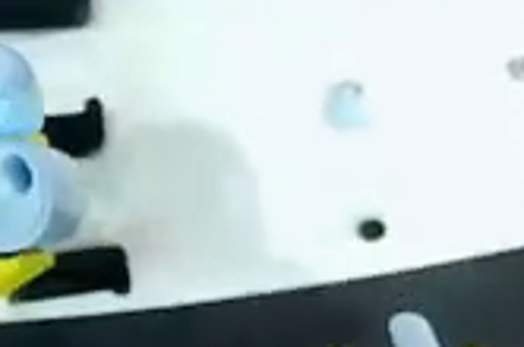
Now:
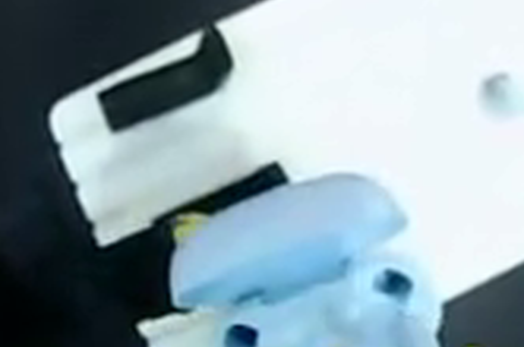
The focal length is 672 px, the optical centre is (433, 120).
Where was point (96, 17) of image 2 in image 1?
out of view
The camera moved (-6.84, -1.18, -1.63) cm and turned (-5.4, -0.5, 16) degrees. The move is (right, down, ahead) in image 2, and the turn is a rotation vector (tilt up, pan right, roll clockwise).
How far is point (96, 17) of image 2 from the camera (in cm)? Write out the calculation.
Match in image 1: out of view, so can't triangulate
Estimated depth ~ 29.0 cm
